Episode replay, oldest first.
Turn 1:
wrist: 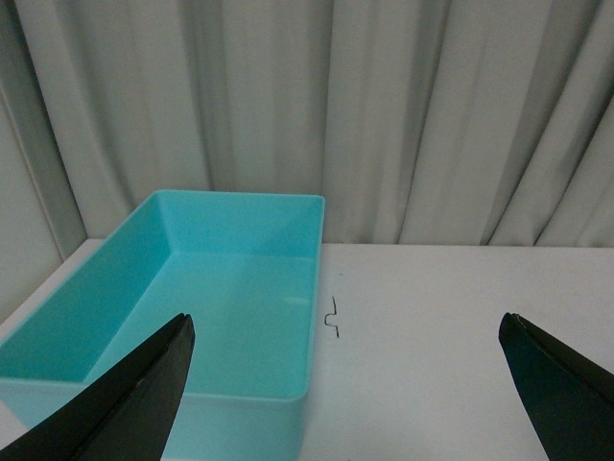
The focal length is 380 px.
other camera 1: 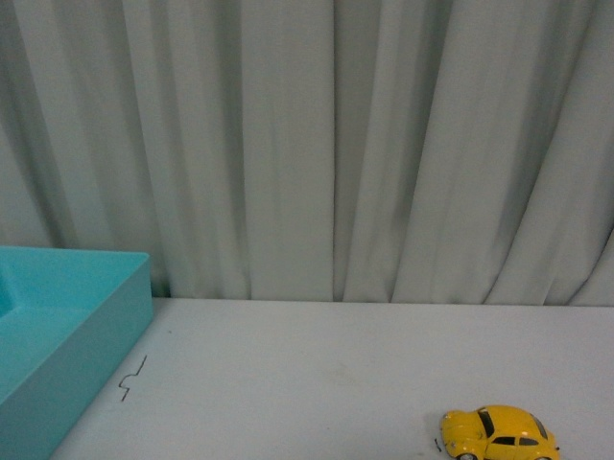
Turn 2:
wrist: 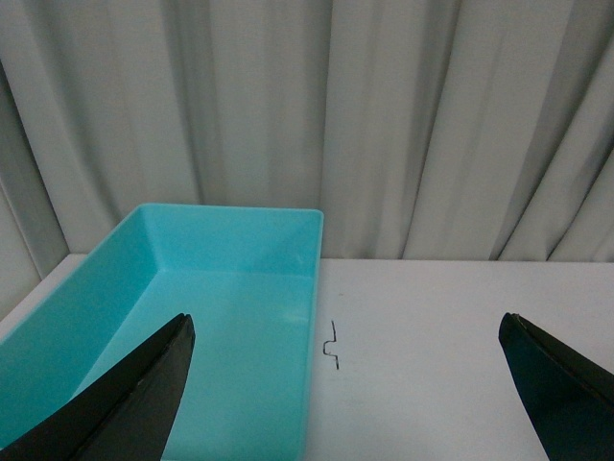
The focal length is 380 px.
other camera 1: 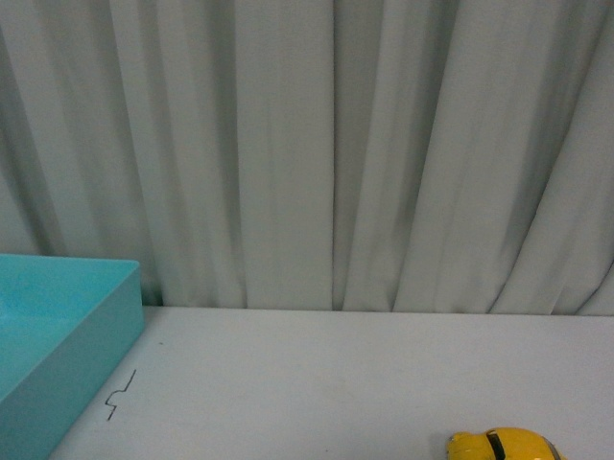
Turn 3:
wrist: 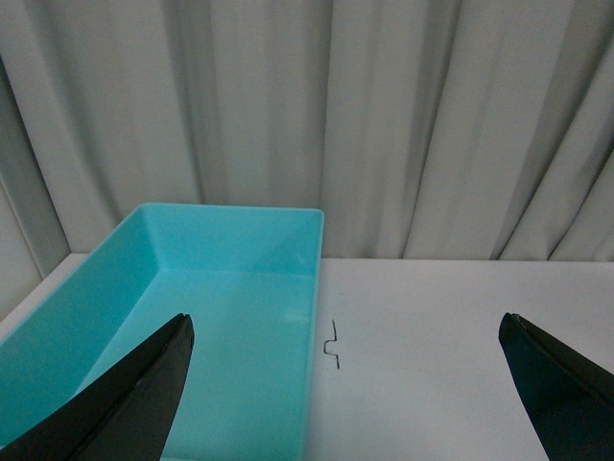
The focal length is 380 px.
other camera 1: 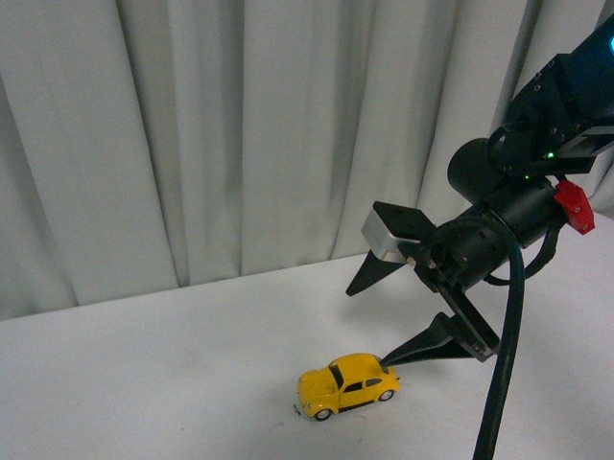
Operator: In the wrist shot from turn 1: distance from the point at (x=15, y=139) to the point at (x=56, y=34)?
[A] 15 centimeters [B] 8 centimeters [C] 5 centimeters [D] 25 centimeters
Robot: [A] 15 centimeters
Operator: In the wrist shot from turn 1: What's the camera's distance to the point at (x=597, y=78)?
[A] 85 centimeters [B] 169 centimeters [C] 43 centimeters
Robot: [C] 43 centimeters
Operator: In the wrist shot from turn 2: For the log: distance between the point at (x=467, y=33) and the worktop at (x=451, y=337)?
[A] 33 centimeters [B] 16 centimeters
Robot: [A] 33 centimeters
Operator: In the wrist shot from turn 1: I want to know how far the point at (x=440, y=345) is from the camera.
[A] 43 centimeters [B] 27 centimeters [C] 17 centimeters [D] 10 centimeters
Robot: [A] 43 centimeters
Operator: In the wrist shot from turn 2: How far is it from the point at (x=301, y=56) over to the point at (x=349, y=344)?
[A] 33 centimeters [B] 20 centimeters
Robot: [A] 33 centimeters
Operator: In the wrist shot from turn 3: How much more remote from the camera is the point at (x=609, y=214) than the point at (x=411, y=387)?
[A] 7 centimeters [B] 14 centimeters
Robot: [B] 14 centimeters
